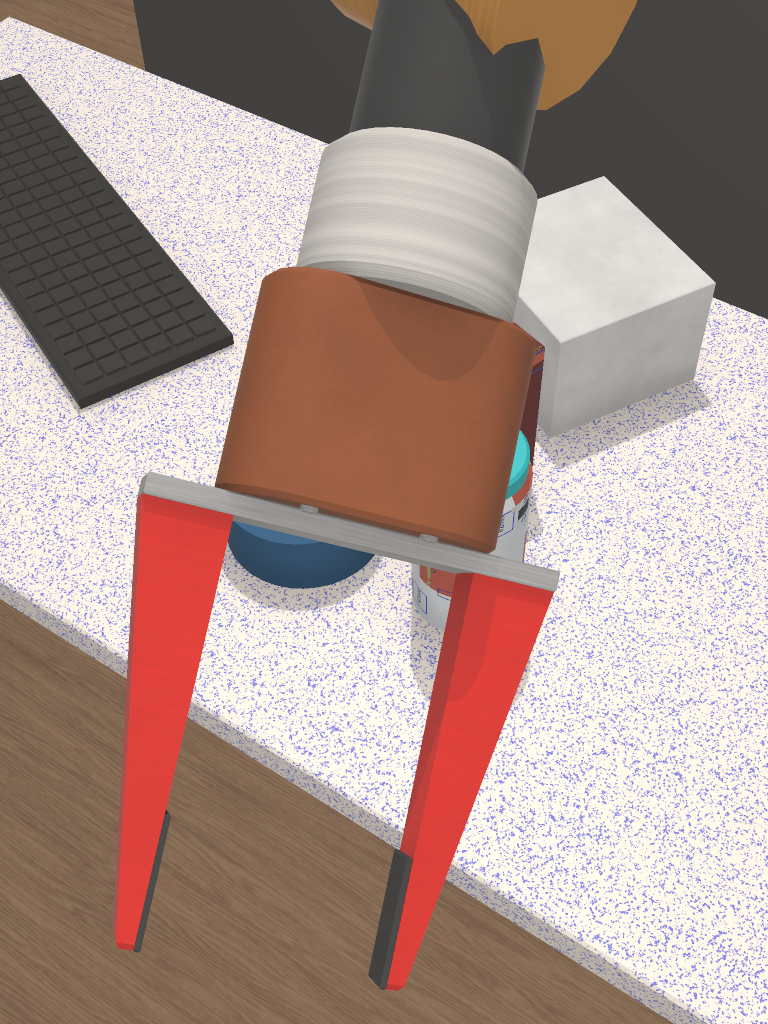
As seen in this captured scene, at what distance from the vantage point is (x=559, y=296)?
0.92 metres

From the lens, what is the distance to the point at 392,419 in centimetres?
35.0

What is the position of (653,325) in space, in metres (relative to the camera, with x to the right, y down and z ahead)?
(0.189, -0.131, 0.922)

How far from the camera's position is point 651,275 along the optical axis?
36.51 inches

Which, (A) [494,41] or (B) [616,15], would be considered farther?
(B) [616,15]

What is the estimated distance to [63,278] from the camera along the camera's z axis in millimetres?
1058

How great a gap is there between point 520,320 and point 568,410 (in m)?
0.07

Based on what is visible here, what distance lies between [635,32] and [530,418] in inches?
18.48

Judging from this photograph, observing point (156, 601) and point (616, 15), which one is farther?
point (616, 15)

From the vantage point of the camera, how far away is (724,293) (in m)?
1.29

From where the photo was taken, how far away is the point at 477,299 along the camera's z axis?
0.35 m

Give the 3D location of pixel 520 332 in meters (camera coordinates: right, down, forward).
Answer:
(0.038, -0.050, 0.364)

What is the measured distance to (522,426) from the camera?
87.6cm

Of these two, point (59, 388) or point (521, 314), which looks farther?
point (59, 388)

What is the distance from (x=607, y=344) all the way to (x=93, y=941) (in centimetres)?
83.8

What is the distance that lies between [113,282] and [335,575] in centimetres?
34.6

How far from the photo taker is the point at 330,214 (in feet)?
1.17
